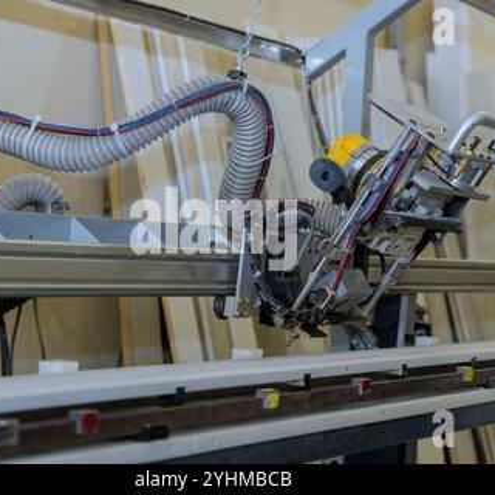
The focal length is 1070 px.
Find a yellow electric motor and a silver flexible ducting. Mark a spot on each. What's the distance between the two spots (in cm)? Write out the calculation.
Yellow electric motor: pixel (355, 158), depth ≈ 219.2 cm
Silver flexible ducting: pixel (104, 146), depth ≈ 222.6 cm
Gap across the image ≈ 51.8 cm
Depth gap = 222.6 - 219.2 = 3.4 cm
Total distance = sqrt(gap across the image^2 + depth gap^2) = sqrt(51.8^2 + 3.4^2) = 51.9 cm
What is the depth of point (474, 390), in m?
2.177
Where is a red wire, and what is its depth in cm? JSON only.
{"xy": [109, 133], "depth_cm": 222.5}
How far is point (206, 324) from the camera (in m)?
2.725
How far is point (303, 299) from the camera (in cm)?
210.9
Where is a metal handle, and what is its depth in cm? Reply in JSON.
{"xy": [491, 124], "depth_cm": 221.2}
